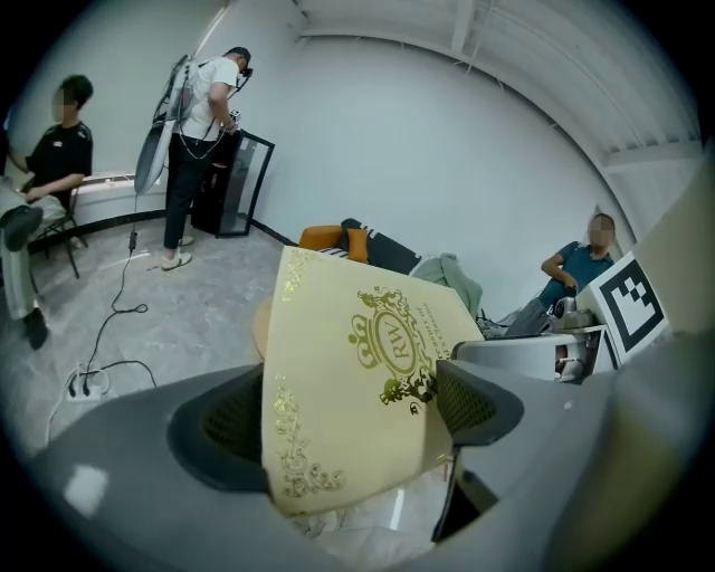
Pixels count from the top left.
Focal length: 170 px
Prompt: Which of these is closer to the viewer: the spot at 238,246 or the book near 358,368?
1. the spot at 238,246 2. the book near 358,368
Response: 2

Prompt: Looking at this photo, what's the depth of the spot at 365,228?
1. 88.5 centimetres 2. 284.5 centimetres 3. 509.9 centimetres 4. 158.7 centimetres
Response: 4

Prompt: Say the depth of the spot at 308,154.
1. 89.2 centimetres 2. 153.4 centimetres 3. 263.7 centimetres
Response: 2

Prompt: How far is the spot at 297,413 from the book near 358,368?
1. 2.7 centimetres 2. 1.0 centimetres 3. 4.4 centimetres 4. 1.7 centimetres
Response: 3

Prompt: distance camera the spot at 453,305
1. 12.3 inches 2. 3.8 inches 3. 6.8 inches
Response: 3

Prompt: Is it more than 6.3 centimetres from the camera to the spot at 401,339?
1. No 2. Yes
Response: 2

